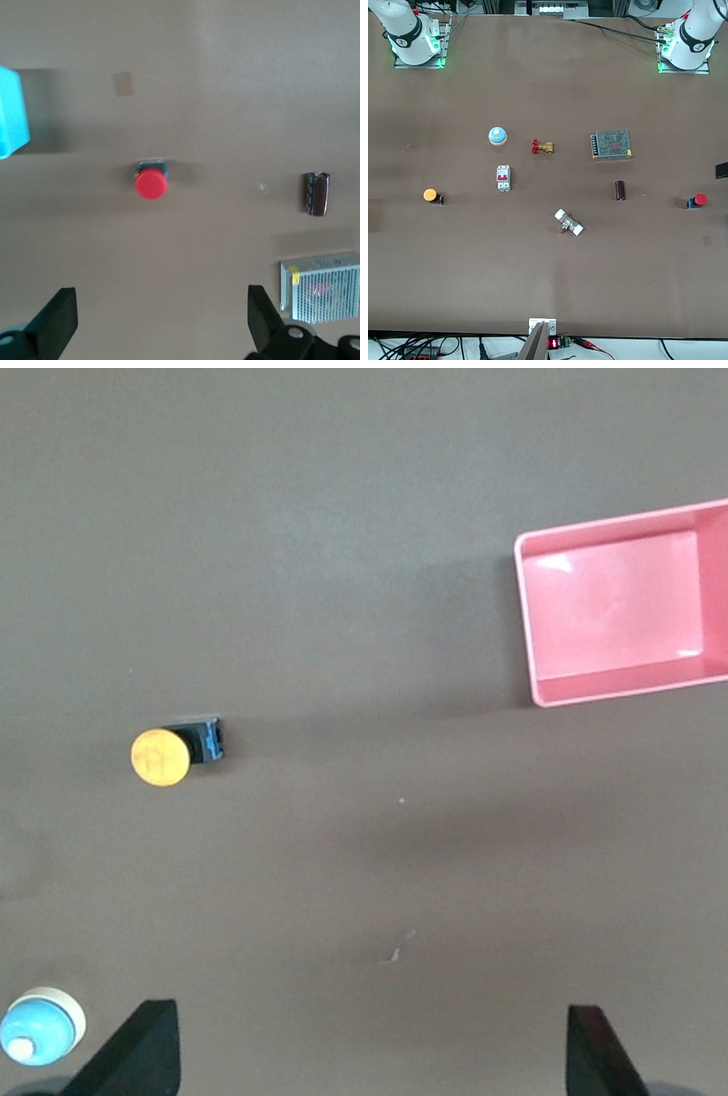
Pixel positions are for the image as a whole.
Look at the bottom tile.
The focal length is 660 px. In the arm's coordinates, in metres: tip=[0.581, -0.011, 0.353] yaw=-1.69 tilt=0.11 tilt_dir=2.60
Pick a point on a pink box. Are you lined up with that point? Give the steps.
Pink box: at (644, 682)
Spot straight below the gripper: (424, 759)
Gap right in the picture: about 0.150 m
Gap up in the picture: about 0.061 m
Picture right, in the arm's axes = (cos(yaw), sin(yaw)) = (cos(-1.69), sin(-1.69)) = (-0.119, -0.993)
Picture up, in the arm's axes = (-sin(yaw), cos(yaw)) = (0.993, -0.119)
Move = gap right * picture right + gap up * picture up = 0.150 * (-0.119, -0.993) + 0.061 * (0.993, -0.119) = (0.043, -0.156) m
New position = tip + move = (0.581, -0.011) + (0.043, -0.156) = (0.624, -0.167) m
Length of the move = sqrt(0.043^2 + (-0.156)^2) = 0.162 m
Lined up (within 0.02 m)? 0.162 >= 0.02, so no
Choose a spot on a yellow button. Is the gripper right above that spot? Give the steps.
Yellow button: at (164, 754)
Spot straight below the gripper: (424, 759)
Gap right in the picture: about -0.169 m
Gap up in the picture: about 0.019 m
Picture right, in the arm's axes = (cos(yaw), sin(yaw)) = (cos(-1.69), sin(-1.69)) = (-0.119, -0.993)
Picture up, in the arm's axes = (-sin(yaw), cos(yaw)) = (0.993, -0.119)
Move = gap right * picture right + gap up * picture up = -0.169 * (-0.119, -0.993) + 0.019 * (0.993, -0.119) = (0.039, 0.166) m
New position = tip + move = (0.581, -0.011) + (0.039, 0.166) = (0.620, 0.155) m
Length of the move = sqrt(0.039^2 + 0.166^2) = 0.171 m
Lined up (within 0.02 m)? 0.171 >= 0.02, so no
